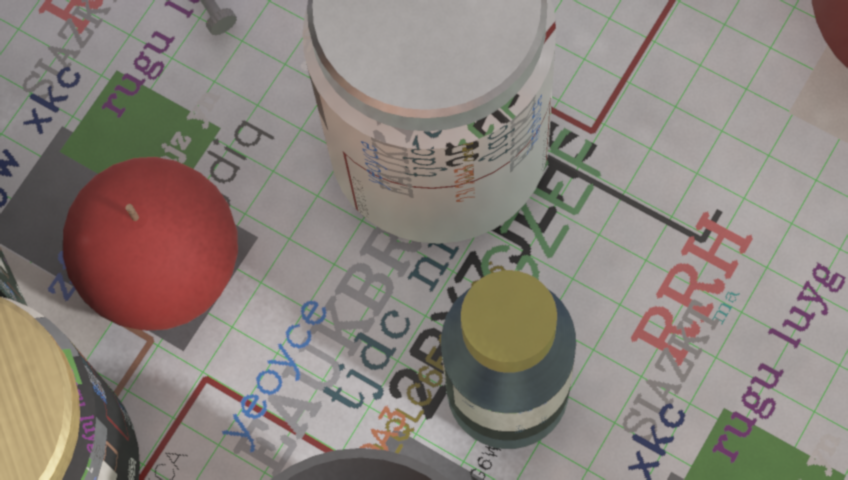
Between the bottle located at column 508, row 359 and the surface at column 842, row 137, the object deeper in the scene is the surface at column 842, row 137.
Along the depth axis, the surface at column 128, row 400 lies beyond the surface at column 31, row 386 by 4.0 inches.
The picture puts the surface at column 406, row 477 at a depth of 22.0 inches.
Measured point to point, the bottle located at column 508, row 359 and the surface at column 406, row 477 are 1.9 inches apart.
